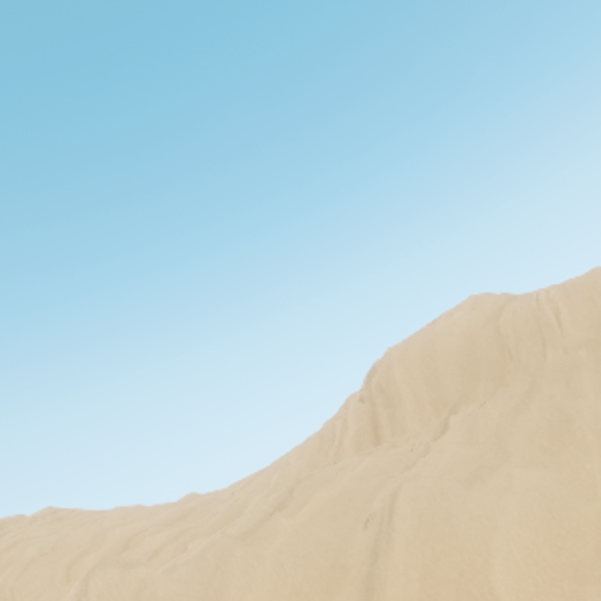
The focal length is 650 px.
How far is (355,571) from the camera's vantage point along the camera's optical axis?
30.5 ft

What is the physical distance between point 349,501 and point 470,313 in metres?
7.87

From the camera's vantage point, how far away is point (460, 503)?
938cm

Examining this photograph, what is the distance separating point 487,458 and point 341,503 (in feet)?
9.39

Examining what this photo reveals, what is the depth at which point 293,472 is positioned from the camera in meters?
16.1

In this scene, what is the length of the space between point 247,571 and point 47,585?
8.38m

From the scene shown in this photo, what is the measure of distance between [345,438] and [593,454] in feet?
21.4

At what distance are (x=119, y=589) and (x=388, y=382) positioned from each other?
858 cm

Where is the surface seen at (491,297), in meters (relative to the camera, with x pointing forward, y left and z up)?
(18.17, -5.58, 0.05)

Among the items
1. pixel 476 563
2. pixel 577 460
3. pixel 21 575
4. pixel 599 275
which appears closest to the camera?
pixel 476 563

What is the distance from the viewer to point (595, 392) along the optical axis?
1231 centimetres

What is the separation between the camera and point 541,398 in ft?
40.8

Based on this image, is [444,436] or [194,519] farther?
[194,519]

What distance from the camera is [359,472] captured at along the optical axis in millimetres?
11975

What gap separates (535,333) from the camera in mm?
14670

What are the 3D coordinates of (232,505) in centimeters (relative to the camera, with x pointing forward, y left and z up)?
(1727, 172, -553)

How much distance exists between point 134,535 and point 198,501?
226 centimetres

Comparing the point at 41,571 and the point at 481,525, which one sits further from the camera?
the point at 41,571

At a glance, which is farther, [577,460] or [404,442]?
[404,442]

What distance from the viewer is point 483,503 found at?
934cm

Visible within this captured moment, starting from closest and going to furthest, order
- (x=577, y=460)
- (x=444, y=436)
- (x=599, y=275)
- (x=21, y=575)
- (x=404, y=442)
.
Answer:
(x=577, y=460) → (x=444, y=436) → (x=404, y=442) → (x=599, y=275) → (x=21, y=575)

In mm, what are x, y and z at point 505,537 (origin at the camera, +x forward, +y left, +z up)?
(8822, -2974, -3434)

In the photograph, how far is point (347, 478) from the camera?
1180 centimetres
